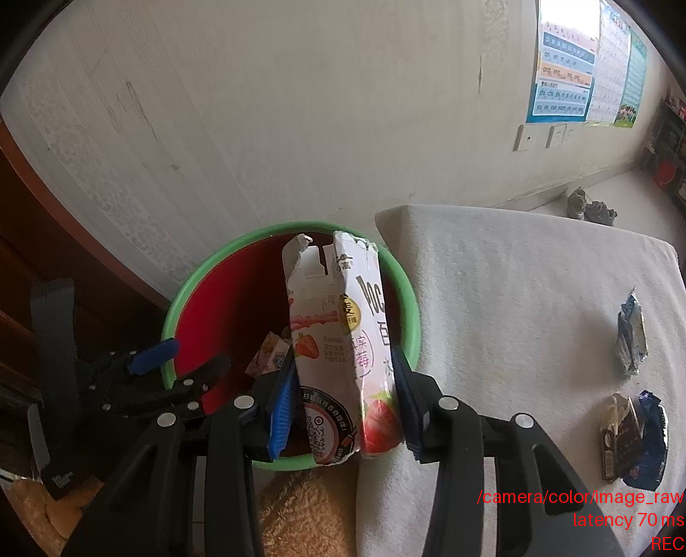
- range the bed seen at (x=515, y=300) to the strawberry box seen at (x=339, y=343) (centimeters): 21
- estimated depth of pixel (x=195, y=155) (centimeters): 34
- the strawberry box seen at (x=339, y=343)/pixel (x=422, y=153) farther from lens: pixel (x=422, y=153)
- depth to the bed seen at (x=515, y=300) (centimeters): 21
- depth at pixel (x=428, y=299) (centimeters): 23
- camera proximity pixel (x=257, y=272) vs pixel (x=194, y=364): pixel (x=194, y=364)
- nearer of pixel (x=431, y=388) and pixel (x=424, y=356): pixel (x=431, y=388)
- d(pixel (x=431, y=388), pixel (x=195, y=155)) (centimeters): 45
